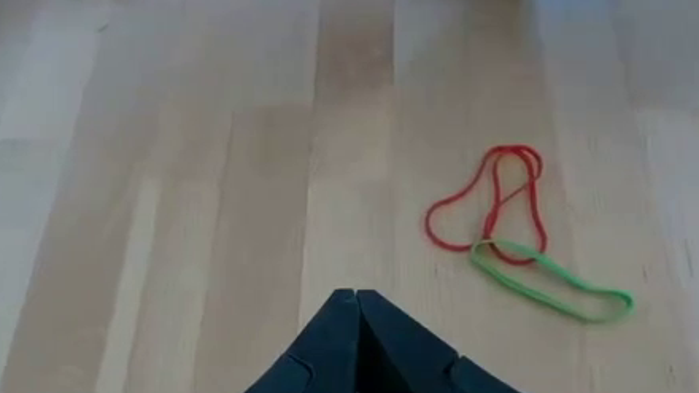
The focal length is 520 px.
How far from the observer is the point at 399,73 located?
324mm

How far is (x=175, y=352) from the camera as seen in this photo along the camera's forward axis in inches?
9.55

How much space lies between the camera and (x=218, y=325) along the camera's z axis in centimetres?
25.0

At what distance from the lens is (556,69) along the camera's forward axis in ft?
1.073

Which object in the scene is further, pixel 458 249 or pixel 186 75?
pixel 186 75

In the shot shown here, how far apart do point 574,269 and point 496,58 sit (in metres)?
0.140

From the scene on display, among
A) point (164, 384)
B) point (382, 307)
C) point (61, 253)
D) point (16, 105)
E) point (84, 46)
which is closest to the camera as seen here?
point (382, 307)

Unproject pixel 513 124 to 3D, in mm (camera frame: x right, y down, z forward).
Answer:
(94, -41, 308)

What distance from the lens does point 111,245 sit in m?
0.268

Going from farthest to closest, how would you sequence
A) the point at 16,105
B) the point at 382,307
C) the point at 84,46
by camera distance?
the point at 84,46 > the point at 16,105 > the point at 382,307

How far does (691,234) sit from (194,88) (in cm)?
29.0

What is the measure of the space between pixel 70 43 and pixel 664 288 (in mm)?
379

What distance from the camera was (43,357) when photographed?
0.239 meters

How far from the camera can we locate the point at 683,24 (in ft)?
1.132

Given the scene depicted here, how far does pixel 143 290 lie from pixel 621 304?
240 mm

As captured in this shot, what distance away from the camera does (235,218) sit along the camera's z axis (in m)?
0.277

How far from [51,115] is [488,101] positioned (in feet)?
0.873

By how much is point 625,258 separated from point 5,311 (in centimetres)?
32.1

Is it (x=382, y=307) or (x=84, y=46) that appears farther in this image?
(x=84, y=46)

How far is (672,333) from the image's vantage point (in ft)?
0.833

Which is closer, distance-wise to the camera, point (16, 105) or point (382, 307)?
point (382, 307)

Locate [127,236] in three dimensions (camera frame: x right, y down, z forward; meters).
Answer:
(-0.121, 0.022, 0.270)

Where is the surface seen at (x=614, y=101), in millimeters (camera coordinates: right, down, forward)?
(155, -56, 317)
